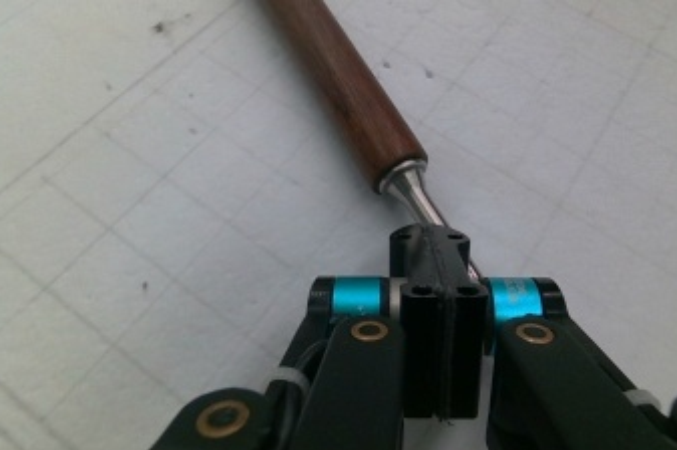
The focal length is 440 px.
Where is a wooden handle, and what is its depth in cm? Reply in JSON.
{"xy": [372, 125], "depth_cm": 11.3}
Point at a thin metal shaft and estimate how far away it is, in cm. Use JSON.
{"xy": [402, 185], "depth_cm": 10.7}
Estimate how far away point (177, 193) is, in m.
0.12
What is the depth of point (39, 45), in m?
0.14
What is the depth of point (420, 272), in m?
0.08
